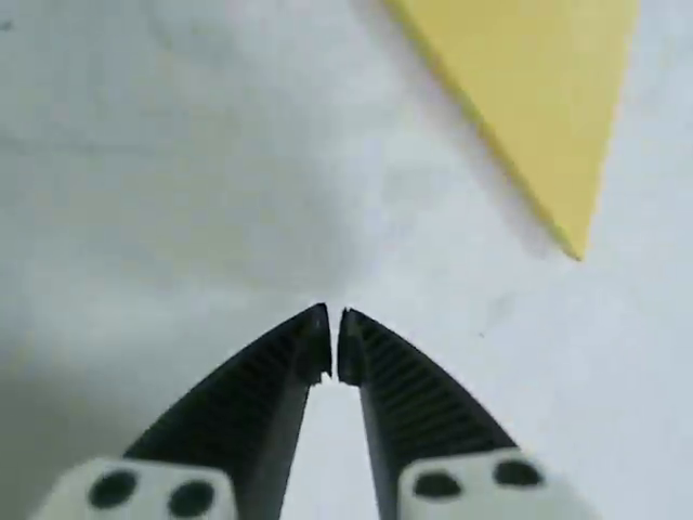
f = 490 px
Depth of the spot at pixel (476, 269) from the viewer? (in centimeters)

About 13.9 centimeters

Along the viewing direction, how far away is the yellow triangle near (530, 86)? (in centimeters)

About 11.9 centimeters

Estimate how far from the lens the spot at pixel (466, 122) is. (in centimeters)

About 12.7 centimeters

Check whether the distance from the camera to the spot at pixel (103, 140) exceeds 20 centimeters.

No

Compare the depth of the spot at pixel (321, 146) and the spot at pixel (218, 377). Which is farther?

The spot at pixel (321, 146)

